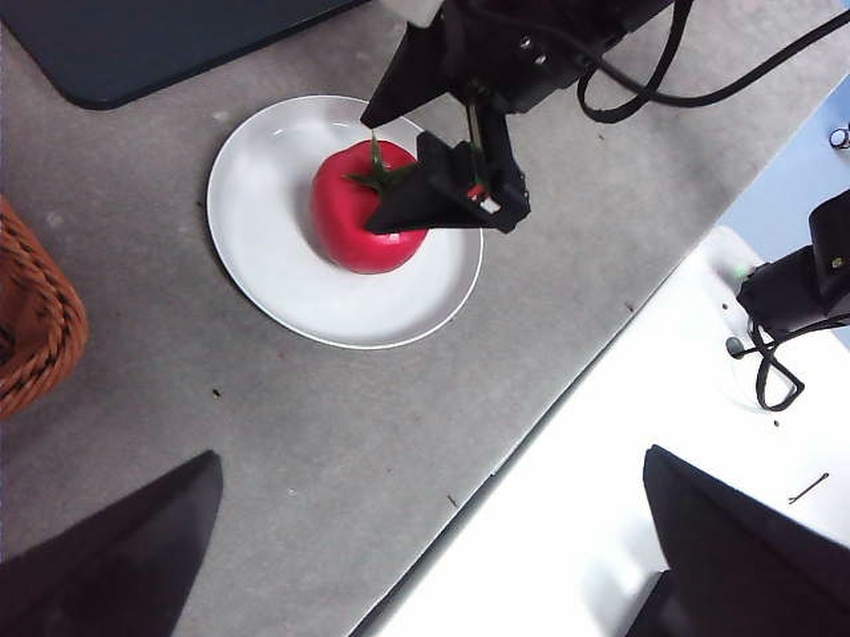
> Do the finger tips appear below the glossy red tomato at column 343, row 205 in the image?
yes
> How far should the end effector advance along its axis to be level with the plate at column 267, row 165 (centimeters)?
31.3
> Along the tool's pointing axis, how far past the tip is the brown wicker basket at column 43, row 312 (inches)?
6.2
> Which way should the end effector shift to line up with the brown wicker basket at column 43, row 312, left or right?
left
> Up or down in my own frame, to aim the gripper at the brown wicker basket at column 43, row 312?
down
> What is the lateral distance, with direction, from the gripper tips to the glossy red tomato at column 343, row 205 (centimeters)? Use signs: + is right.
-5.6
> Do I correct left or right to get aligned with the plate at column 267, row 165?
left
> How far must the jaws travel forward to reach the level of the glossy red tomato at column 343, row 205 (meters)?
0.257
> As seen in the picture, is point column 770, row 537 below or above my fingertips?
below
